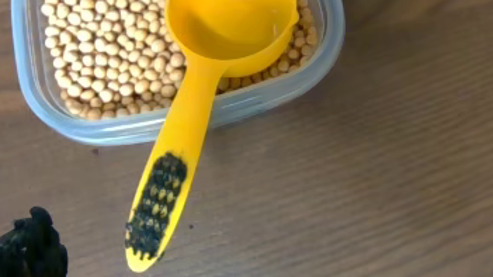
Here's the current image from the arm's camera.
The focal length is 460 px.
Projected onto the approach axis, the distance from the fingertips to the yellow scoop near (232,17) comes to 0.164 metres.
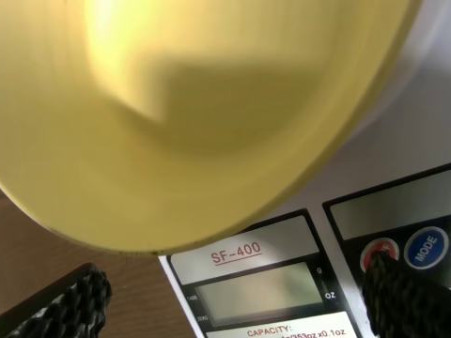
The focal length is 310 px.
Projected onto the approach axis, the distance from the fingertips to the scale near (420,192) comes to 0.013 metres.
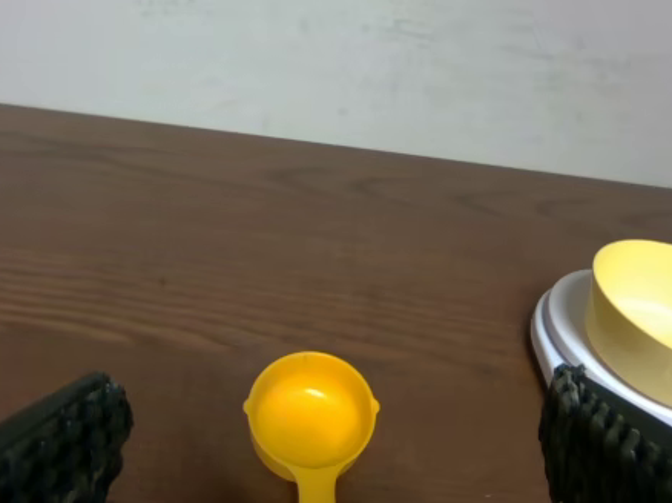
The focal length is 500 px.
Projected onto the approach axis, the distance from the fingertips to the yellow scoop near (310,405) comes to 0.132 metres.
